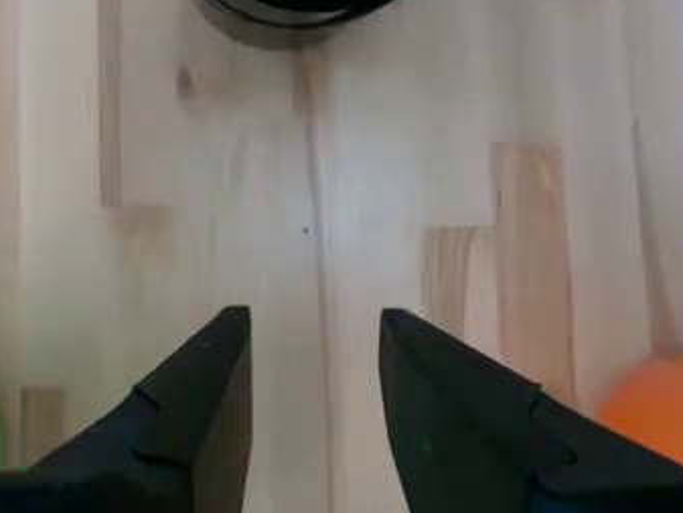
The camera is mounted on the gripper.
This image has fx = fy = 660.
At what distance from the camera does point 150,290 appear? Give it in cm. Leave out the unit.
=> 35.0
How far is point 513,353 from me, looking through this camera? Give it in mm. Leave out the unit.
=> 384
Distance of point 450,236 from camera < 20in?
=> Yes.
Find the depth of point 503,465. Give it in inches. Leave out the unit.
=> 2.6
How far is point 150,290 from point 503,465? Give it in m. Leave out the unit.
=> 0.308
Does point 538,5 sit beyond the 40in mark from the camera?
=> No.
